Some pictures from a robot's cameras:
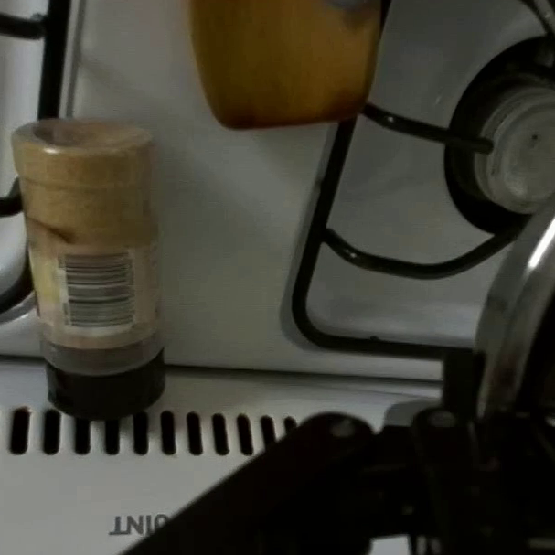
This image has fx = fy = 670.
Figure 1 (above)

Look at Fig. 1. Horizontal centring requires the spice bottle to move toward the right.
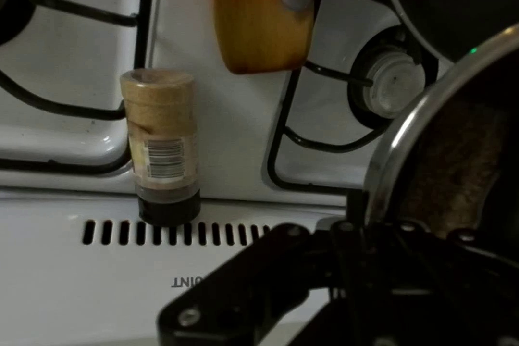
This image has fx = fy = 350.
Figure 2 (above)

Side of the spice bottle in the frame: left.
